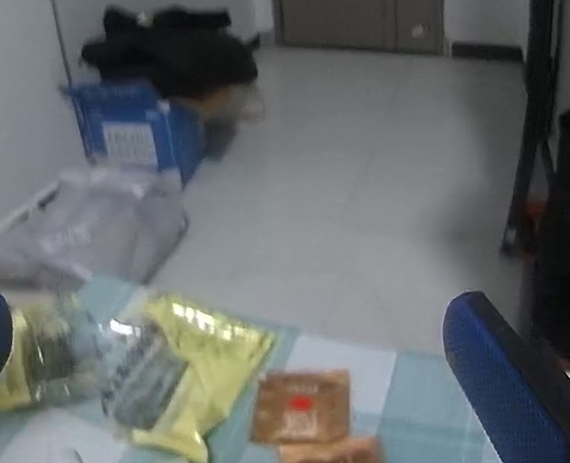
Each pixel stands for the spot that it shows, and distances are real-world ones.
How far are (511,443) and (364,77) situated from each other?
2.02m

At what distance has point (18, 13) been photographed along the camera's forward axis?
0.99 metres

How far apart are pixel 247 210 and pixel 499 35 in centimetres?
151.9

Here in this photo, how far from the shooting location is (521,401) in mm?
79

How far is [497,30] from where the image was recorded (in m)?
2.02

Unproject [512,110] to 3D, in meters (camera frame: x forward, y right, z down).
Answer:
(1.633, 0.790, -0.384)

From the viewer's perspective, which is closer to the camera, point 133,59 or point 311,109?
point 133,59

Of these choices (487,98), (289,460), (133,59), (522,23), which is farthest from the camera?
(522,23)

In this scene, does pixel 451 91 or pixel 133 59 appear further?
pixel 451 91

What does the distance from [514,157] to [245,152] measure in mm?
781

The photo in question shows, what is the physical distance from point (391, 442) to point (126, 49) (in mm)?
1076

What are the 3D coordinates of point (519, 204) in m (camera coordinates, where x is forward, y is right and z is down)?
(0.956, 0.466, -0.039)

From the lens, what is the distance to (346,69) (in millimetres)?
2048

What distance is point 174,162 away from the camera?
50.89 inches

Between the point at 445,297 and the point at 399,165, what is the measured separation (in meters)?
0.52

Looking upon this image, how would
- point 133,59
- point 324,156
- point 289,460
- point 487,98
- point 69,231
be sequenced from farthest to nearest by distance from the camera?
point 487,98
point 324,156
point 133,59
point 69,231
point 289,460

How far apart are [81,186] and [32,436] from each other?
0.92 meters

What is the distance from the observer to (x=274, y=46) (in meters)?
2.39

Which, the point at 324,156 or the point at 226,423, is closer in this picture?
the point at 226,423

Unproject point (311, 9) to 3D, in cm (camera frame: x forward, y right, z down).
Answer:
(225.6, 13.6, -102.0)

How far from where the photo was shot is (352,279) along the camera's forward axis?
1.03 metres

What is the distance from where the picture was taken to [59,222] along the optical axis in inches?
39.47

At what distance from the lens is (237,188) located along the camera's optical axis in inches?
52.70
